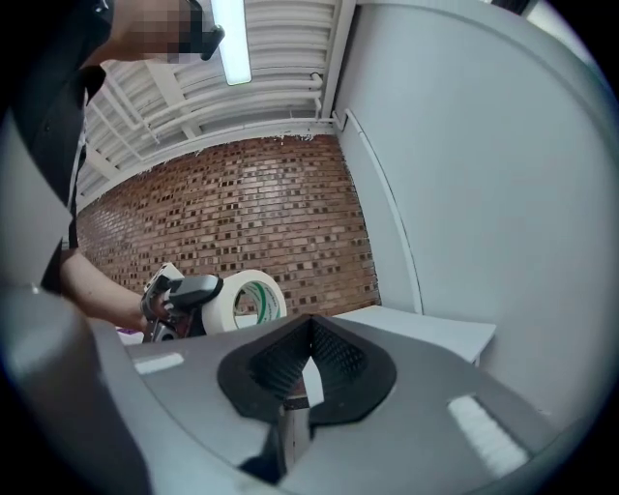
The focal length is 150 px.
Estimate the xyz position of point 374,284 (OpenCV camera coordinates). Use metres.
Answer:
(0.471, 0.300, 1.041)

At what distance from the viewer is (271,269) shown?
994mm

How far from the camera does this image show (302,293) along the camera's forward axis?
0.979 m

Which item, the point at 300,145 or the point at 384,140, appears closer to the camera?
the point at 384,140

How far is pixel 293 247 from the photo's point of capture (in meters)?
1.044

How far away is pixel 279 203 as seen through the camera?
111.1 cm

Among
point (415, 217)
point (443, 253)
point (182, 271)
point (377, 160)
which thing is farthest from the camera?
point (182, 271)

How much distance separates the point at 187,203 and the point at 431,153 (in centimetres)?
170.8

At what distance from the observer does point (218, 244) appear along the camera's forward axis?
39.02 inches

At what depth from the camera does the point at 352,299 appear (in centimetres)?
100.2

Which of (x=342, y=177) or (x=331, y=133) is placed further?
(x=331, y=133)

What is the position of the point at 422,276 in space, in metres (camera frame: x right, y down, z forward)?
(0.544, 0.154, 0.621)

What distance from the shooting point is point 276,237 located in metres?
1.048

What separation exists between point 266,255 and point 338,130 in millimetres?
1427

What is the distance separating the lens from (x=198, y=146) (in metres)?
1.172

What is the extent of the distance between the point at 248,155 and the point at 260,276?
144.9 centimetres

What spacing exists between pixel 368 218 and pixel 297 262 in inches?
25.07

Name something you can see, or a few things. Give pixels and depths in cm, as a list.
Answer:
- tape (250, 292): 21.1 cm
